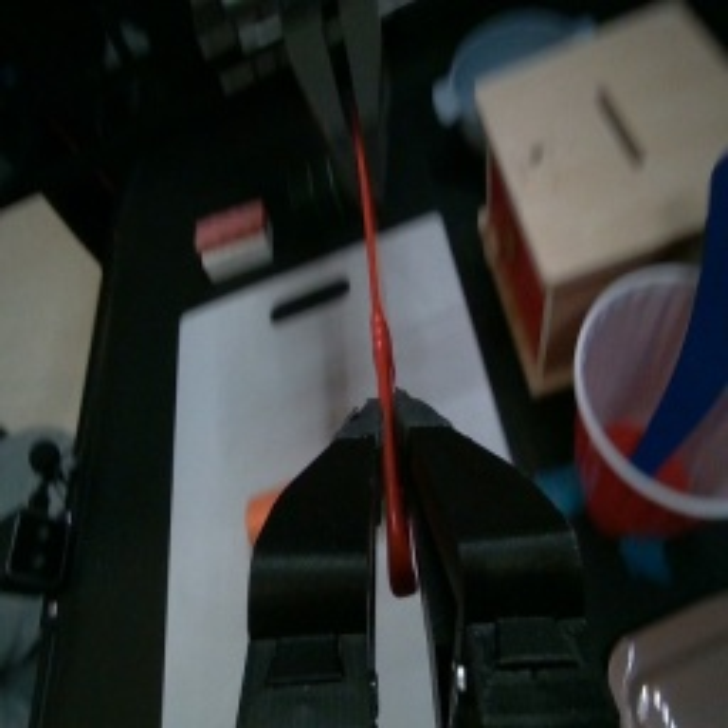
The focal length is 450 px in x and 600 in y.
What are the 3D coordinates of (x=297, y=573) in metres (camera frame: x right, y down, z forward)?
(-0.010, 0.025, 0.071)

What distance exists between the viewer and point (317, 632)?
70mm

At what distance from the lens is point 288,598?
70 mm

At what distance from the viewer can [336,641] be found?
7.0cm

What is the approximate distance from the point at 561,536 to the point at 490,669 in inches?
0.78

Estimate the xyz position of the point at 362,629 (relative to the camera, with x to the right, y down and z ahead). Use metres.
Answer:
(0.000, 0.031, 0.070)

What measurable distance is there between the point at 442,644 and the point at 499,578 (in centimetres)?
3.7

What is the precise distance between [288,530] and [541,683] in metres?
0.04

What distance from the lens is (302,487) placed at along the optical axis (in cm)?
8.8

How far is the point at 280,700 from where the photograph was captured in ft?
0.21

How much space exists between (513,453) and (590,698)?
0.24 metres

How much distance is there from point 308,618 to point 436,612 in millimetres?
45

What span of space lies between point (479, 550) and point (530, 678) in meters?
0.01

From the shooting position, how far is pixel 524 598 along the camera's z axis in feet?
0.23

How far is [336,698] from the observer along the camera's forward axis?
0.06m

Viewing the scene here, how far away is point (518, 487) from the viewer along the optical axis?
85 mm

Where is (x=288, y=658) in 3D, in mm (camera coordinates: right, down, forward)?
(-11, 34, 68)

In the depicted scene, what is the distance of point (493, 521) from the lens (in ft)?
0.25
